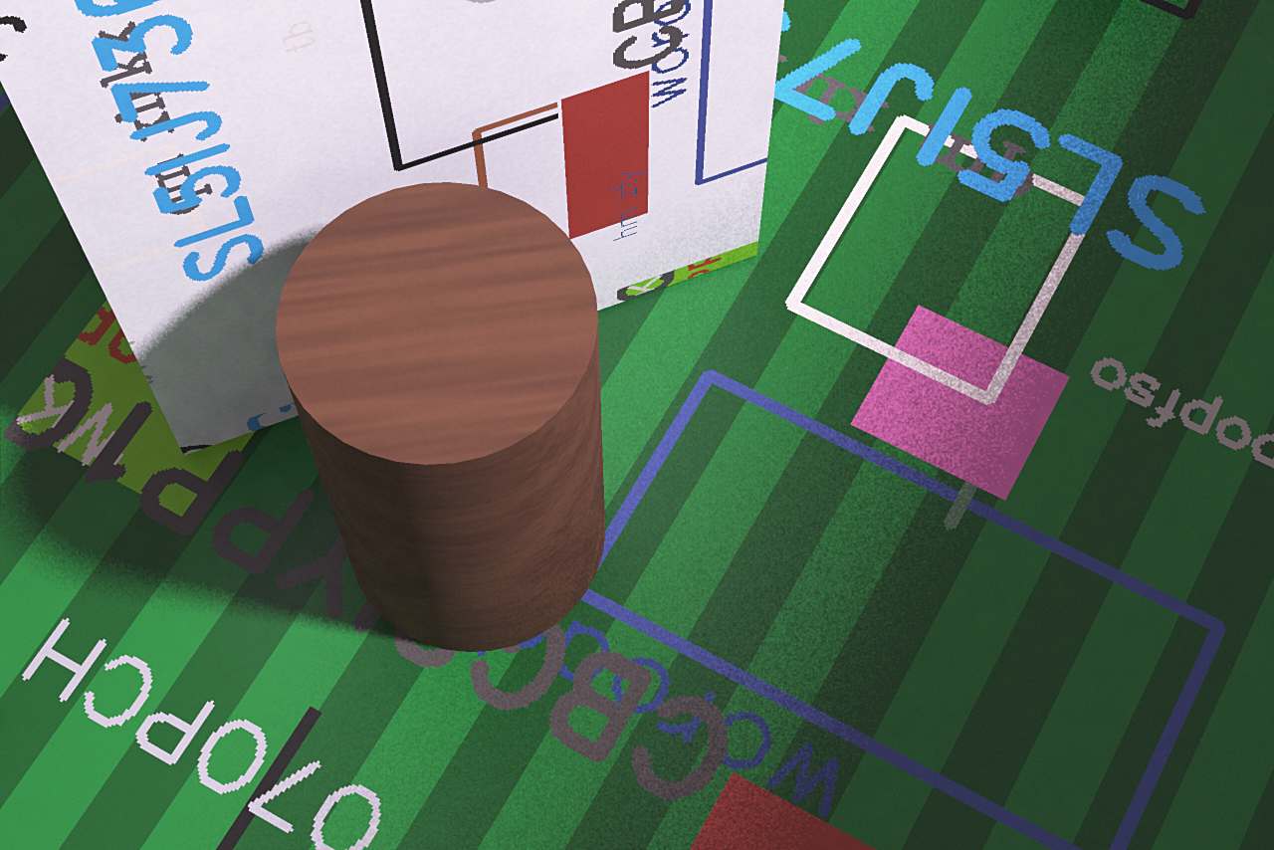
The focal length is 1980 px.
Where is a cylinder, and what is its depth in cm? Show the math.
Position in the image: (453, 408)
Edge pixels: (317, 465), (598, 366)
Span in the image = √((598 − 317)² + (465 − 366)²) = 298 px
Physical span ≈ 3.8 cm
Distance = focal length × physical span ÷ span in the image = 1980 × 3.8 ÷ 298 = 25.2 cm
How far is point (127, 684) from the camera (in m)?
0.29
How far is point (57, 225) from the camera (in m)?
0.32
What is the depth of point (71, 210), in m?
0.24
